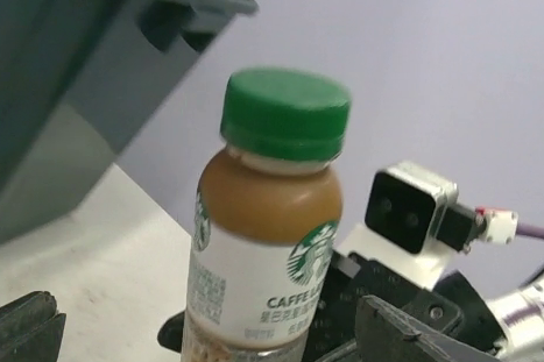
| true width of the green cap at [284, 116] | 4.0 cm |
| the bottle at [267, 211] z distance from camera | 16.3 cm |
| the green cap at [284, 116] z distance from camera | 15.2 cm |
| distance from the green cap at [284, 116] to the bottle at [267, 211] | 3.0 cm |
